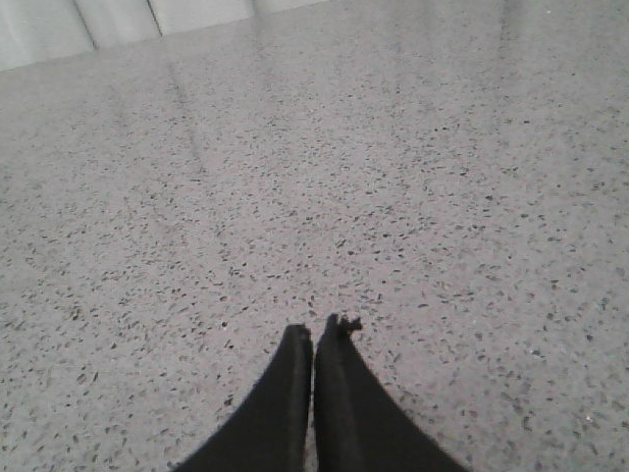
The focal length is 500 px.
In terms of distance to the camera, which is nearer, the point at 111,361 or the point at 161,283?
the point at 111,361

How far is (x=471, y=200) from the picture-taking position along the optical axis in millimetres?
221

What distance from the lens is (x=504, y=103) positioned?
28.8 cm

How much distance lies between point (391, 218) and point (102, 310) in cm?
12.6

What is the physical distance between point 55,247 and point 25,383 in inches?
3.39

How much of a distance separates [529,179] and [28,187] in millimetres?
283

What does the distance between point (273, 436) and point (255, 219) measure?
17.2 centimetres

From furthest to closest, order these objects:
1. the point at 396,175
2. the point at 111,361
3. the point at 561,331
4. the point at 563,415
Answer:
the point at 396,175 > the point at 111,361 > the point at 561,331 > the point at 563,415

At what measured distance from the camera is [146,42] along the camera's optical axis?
53.5 centimetres

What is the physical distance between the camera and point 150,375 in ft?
0.573

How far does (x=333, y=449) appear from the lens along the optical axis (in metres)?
0.081

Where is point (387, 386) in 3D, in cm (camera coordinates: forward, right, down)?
(15.6, 2.2, 4.6)

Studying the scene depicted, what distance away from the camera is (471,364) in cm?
15.6

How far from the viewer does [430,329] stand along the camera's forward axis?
0.169m

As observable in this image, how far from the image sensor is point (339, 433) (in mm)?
74

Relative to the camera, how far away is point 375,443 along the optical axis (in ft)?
0.232

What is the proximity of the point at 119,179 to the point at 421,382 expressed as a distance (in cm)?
21.7

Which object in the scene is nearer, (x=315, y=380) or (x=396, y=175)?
(x=315, y=380)

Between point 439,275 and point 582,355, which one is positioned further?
point 439,275

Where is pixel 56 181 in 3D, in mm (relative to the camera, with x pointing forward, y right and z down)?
(307, -157, -33)

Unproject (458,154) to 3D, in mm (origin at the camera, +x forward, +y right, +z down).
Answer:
(254, 73, -41)

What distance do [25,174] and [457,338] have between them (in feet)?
0.947

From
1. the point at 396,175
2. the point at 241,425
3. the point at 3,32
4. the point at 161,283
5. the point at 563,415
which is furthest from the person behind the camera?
the point at 3,32
